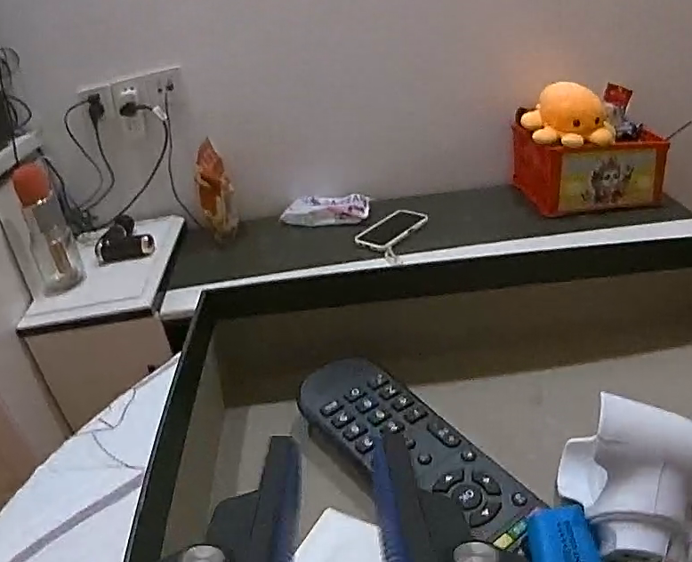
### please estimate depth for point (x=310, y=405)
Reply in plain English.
The distance from the camera to point (x=310, y=405) is 23.4cm.

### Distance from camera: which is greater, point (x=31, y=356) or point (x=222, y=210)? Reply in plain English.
Out of point (x=31, y=356) and point (x=222, y=210), the one further from the camera is point (x=222, y=210).

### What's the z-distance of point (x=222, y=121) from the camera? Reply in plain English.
From the lens, point (x=222, y=121) is about 114.3cm away.

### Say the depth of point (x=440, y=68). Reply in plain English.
Looking through the camera, point (x=440, y=68) is about 113.5cm away.

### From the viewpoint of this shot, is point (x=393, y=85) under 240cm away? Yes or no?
Yes.

